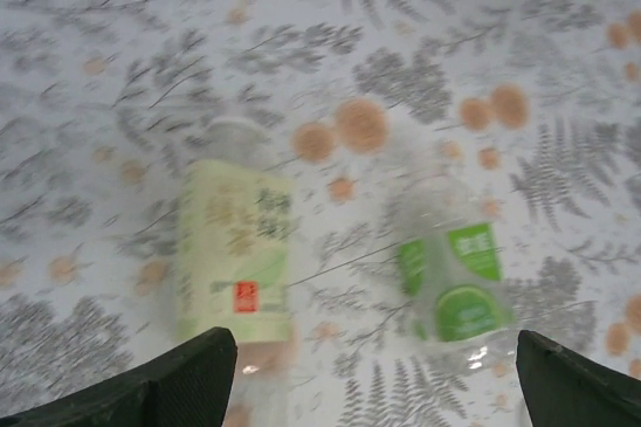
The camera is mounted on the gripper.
As pictured, are the gripper fingers to the left or the right of the yellow-labelled bottle near (232, 250)?
[A] right [B] left
A
Would the fingertips end up beyond the yellow-labelled bottle near (232, 250) if the gripper moved forward exactly 20 centimeters?
[A] No [B] Yes
B
Across the image, toward the green-labelled bottle near (454, 280), which way does the yellow-labelled bottle near (232, 250) need to go? Left or right?
[A] right [B] left
A
